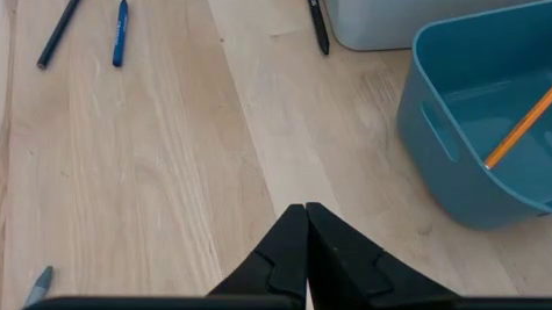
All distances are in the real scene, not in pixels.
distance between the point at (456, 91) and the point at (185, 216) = 25.2 cm
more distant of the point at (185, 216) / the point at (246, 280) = The point at (185, 216)
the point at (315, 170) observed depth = 29.6 cm
